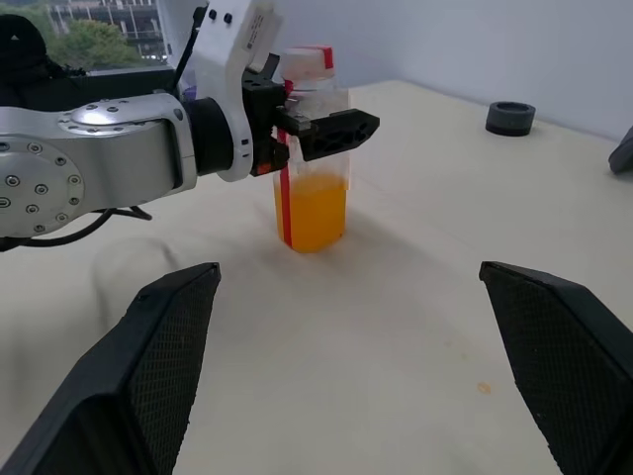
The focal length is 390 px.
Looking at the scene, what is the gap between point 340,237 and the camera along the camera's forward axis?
1.178 ft

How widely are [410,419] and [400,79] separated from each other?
756 mm

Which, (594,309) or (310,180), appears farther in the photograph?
(310,180)

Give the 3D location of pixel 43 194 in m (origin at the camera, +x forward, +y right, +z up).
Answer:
(0.193, -0.133, 0.023)

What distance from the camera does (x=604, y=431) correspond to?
61 millimetres

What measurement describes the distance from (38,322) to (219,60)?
226 millimetres

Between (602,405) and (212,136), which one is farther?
(212,136)

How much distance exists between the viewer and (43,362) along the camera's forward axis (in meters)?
0.253

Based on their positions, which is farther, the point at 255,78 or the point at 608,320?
the point at 255,78

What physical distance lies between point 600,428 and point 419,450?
15.4cm

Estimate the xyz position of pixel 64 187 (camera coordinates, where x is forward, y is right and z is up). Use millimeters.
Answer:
(199, -126, 27)

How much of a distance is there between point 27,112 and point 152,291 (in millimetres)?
184

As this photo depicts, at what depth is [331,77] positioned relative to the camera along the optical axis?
0.261m

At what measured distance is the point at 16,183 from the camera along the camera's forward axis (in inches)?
7.23

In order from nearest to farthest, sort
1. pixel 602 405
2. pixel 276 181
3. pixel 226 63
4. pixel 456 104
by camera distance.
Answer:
pixel 602 405
pixel 226 63
pixel 276 181
pixel 456 104

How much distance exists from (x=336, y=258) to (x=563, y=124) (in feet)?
1.576

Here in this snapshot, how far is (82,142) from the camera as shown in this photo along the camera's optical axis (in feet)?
0.643

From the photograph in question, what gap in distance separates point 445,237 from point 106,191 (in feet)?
0.905

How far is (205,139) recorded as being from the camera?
24.2 centimetres

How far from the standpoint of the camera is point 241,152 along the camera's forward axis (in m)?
0.252

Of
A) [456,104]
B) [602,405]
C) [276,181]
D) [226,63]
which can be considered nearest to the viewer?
[602,405]

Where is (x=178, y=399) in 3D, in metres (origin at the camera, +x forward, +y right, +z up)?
(0.074, -0.025, -0.030)

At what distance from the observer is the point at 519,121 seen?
54.4cm
